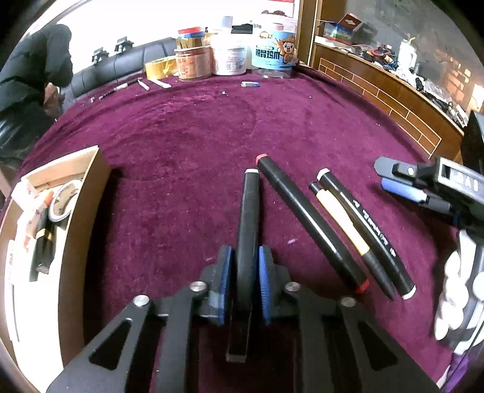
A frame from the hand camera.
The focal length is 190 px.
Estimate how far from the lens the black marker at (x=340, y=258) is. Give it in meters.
It's roughly 0.117 m from the lens.
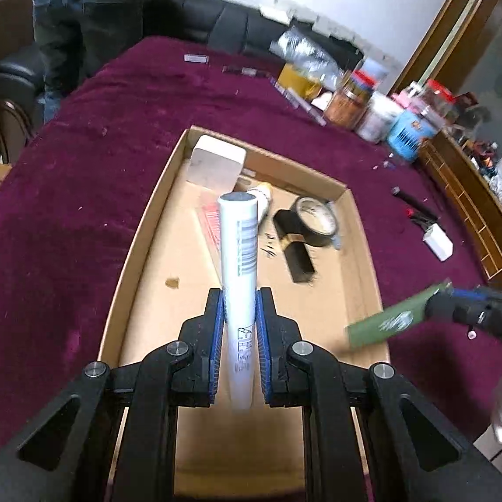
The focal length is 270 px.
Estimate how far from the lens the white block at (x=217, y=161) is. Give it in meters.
It's roughly 0.242 m from the lens.
